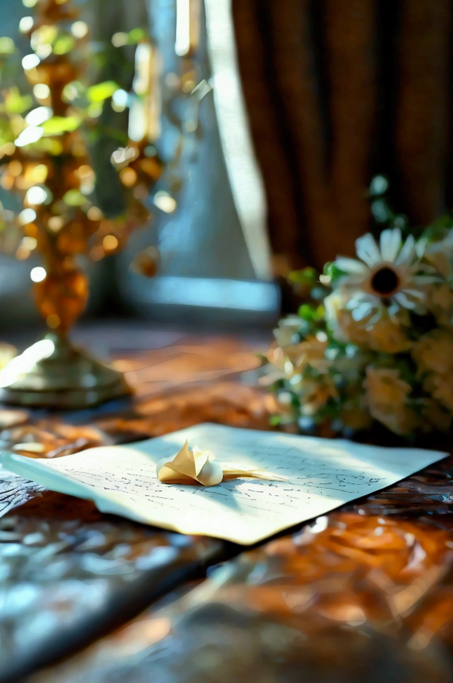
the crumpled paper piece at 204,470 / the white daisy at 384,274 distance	0.209 meters
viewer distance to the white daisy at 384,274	0.697 meters
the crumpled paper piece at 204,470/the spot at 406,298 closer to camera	the crumpled paper piece at 204,470
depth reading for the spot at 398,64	0.919 meters
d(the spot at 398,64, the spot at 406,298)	0.319 meters
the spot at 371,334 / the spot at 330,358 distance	0.042 meters
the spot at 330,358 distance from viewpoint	0.710 meters
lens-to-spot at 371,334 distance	0.680 meters
